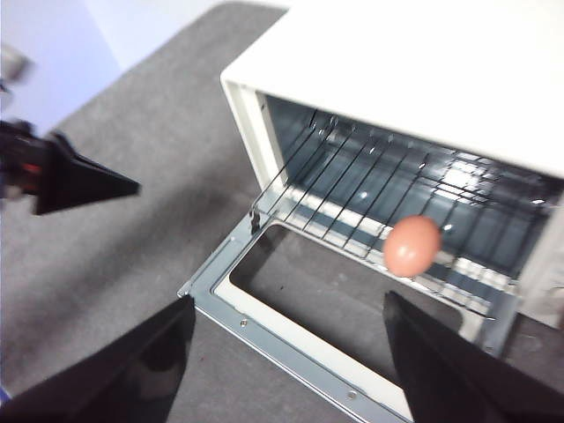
(1) Would you disagree or agree that, from the camera's view, the egg near (411, 246) is not on the gripper's left?
Solution: Agree
(2) Taking the gripper as zero, is the egg near (411, 246)'s sideways error toward the camera's left or right?
Solution: Right
